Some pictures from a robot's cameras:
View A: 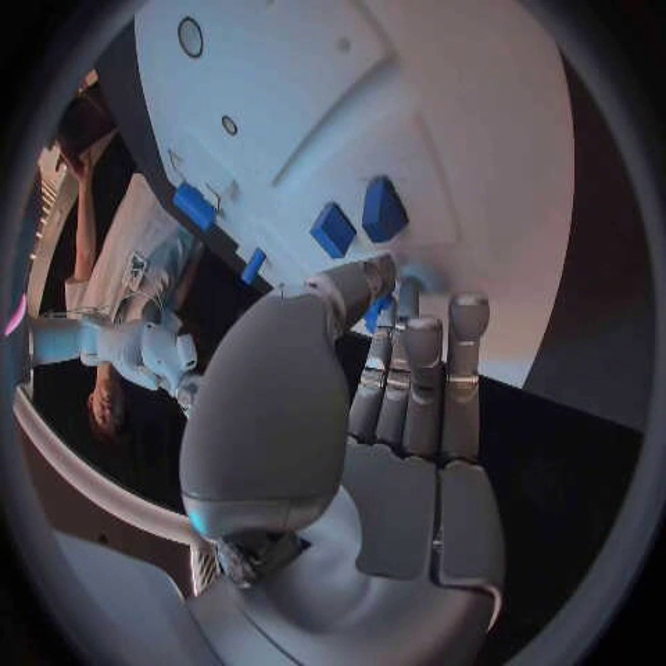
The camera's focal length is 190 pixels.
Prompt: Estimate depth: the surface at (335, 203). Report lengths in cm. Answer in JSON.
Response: {"answer_cm": 9.9}

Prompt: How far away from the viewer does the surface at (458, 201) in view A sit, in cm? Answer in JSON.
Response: {"answer_cm": 6.5}

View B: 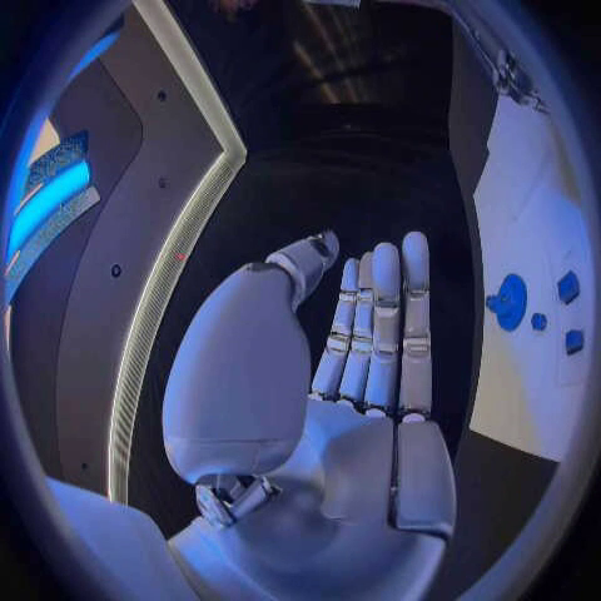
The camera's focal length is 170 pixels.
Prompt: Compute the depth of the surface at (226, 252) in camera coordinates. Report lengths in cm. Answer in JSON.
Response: {"answer_cm": 102.6}

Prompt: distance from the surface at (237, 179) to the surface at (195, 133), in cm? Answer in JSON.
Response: {"answer_cm": 48.7}

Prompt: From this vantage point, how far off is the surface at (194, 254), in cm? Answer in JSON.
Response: {"answer_cm": 117.3}

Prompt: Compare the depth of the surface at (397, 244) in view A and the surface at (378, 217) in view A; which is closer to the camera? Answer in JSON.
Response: {"answer": "surface at (378, 217) in view A"}

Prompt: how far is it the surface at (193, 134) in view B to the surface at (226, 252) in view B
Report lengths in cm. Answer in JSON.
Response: {"answer_cm": 88.5}

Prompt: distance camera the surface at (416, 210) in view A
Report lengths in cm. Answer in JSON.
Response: {"answer_cm": 7.6}

